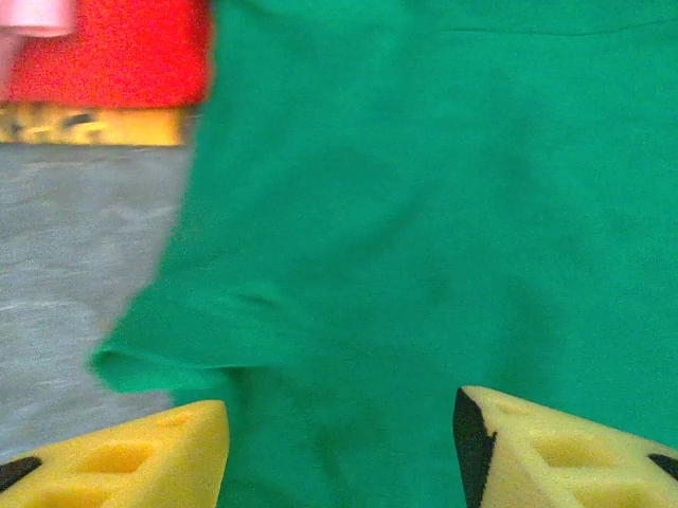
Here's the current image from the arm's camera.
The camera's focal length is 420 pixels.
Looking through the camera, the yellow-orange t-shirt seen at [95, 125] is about 0.154 m away.
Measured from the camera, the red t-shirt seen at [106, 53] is 0.139 m away.
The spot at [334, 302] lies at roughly 0.153 m from the camera.
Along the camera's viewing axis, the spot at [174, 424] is 0.076 m out.
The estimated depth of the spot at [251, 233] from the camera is 0.155 m.
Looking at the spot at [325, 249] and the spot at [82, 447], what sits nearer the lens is the spot at [82, 447].
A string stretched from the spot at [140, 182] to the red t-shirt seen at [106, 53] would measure 0.047 m.
